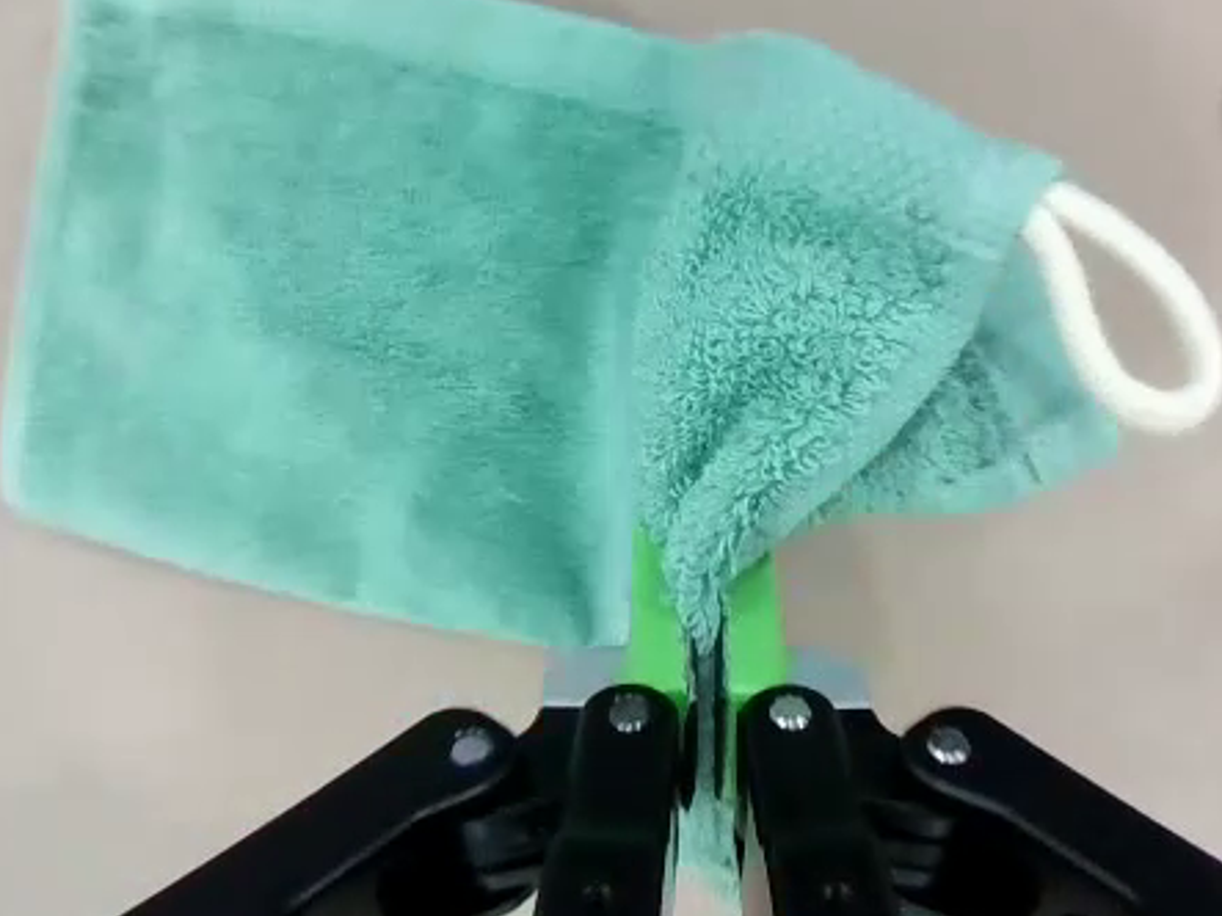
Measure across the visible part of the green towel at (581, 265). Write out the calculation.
Real size ≈ 17.7 cm
Edges: (524, 640), (618, 29)
Size in pixels = √((618 - 524)² + (640 - 29)²) = 618 px
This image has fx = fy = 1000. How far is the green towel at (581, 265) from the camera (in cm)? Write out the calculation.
Depth = focal length × real size / size in pixels = 1000 × 17.7 / 618 = 28.6 cm
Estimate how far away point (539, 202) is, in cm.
26.9
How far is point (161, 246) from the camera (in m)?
0.259
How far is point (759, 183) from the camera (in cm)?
13.3
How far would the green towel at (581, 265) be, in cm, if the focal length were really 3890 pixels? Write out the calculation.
Depth = focal length × real size / size in pixels = 3890 × 17.7 / 618 = 111.4 cm
